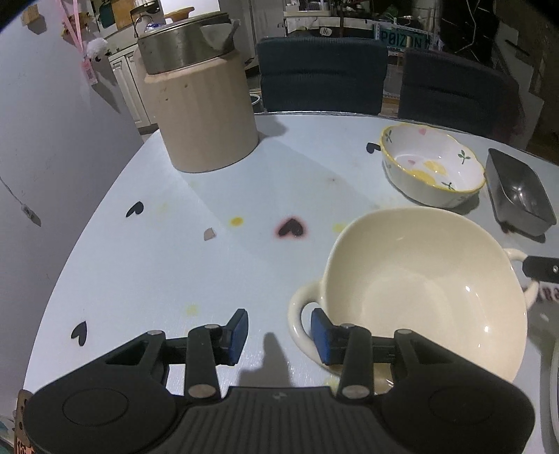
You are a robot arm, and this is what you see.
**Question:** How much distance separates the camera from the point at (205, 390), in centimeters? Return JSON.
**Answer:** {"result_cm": 6.2}

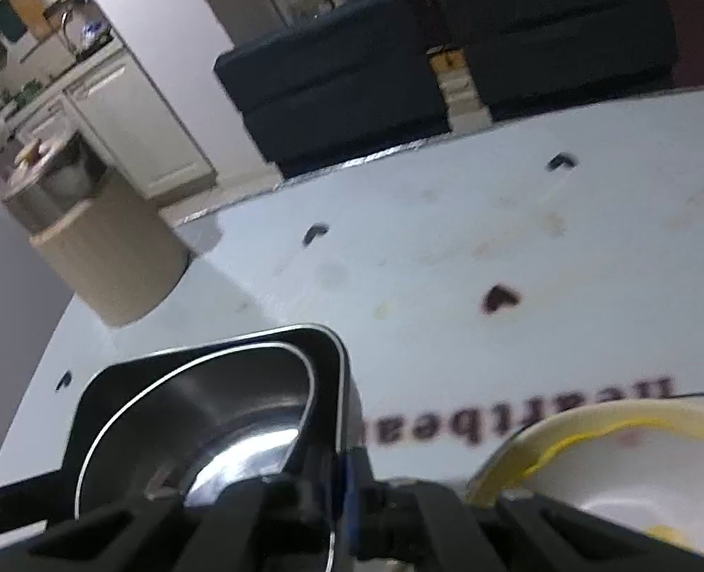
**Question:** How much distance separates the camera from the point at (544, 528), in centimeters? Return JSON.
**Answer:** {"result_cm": 7.4}

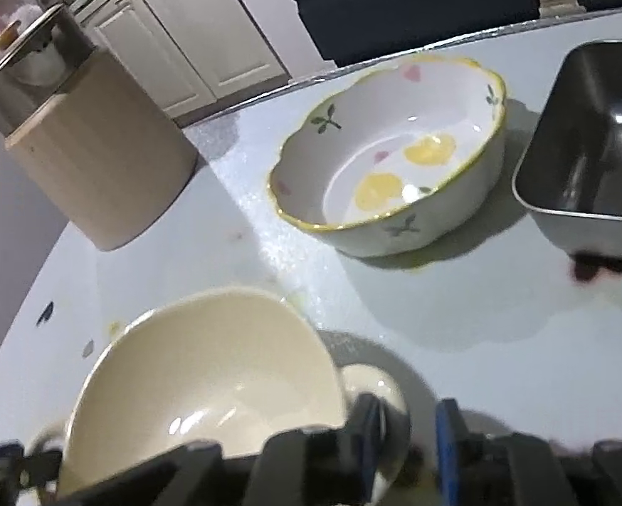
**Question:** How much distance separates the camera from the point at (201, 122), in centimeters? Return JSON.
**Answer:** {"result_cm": 60.5}

